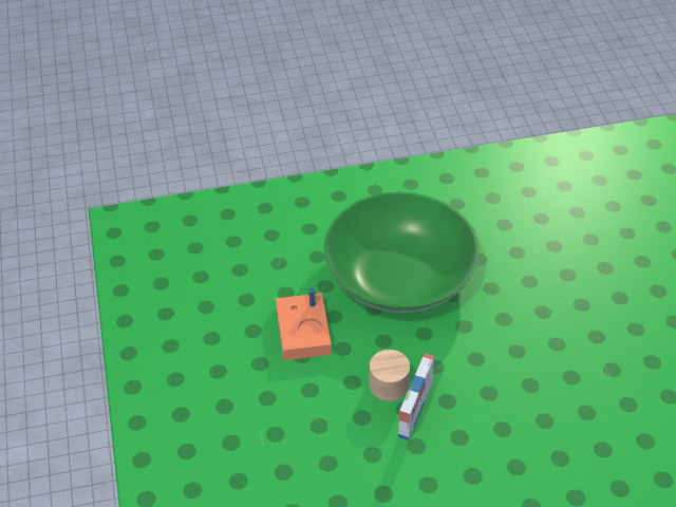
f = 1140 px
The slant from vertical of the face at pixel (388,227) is 54 degrees.
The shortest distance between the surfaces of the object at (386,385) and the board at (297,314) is 4.4 cm.
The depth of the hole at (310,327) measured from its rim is 0.3 cm.
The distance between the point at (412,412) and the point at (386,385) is 4.3 cm.
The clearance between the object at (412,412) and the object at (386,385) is 0.9 cm.
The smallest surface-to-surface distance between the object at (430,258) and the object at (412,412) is 5.5 cm.
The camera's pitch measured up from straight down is 42 degrees.
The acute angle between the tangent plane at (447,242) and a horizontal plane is 39 degrees.
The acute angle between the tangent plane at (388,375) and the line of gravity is 89 degrees.
